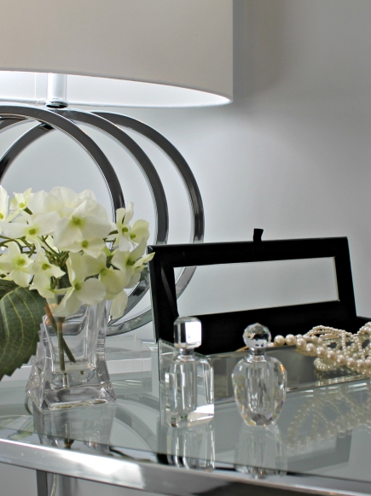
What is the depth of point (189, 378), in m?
0.566
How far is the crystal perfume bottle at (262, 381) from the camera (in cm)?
53.6
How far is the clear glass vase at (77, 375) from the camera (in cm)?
62.8
